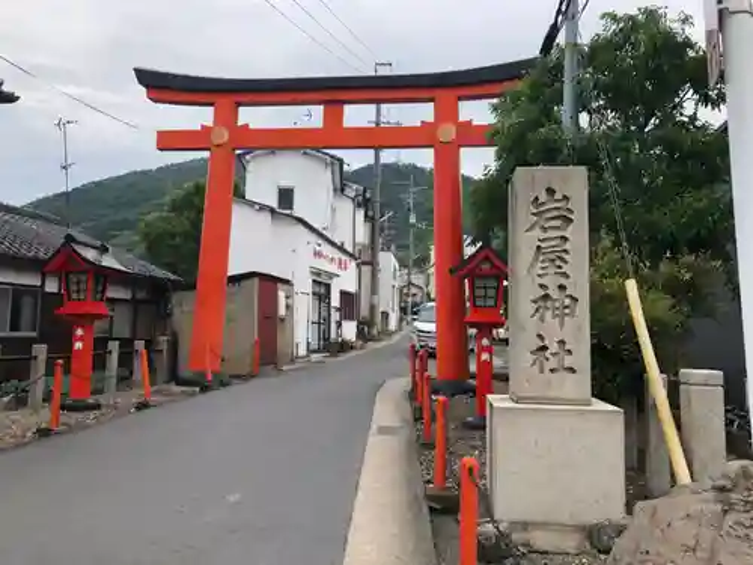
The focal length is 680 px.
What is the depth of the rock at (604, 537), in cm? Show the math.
Opposite edges: (588, 528), (625, 528)
True size ≈ 30.0 cm
Apparent size = 625 - 588 = 37 px
Distance from the camera = focal length * true size / apparent size = 680 * 30.0 / 37 = 551.4 cm
